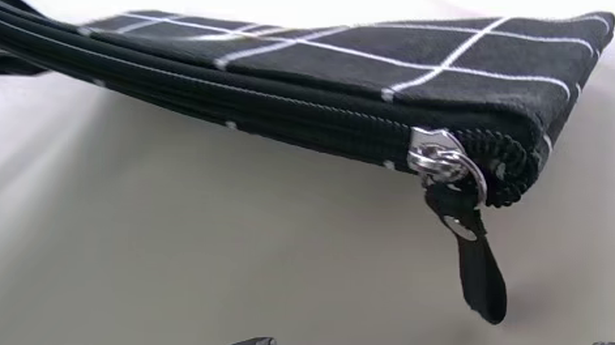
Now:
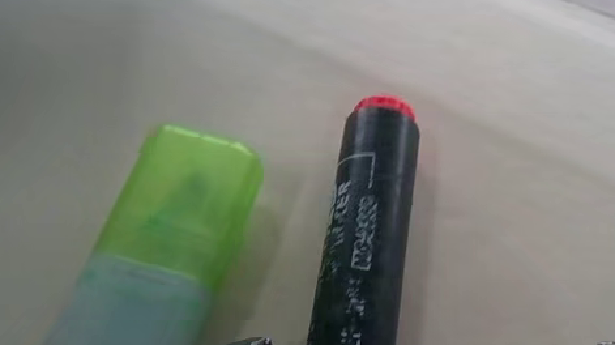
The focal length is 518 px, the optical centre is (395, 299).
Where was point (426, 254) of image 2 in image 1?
out of view
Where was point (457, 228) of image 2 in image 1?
out of view
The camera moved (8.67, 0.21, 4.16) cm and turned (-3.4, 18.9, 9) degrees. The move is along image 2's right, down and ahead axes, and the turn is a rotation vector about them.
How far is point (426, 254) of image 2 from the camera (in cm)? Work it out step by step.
Match in image 1: out of view, so can't triangulate
Depth by eye ≈ 12.2 cm
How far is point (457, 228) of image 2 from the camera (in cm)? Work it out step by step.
Match in image 1: out of view, so can't triangulate
Depth by eye ≈ 12.4 cm
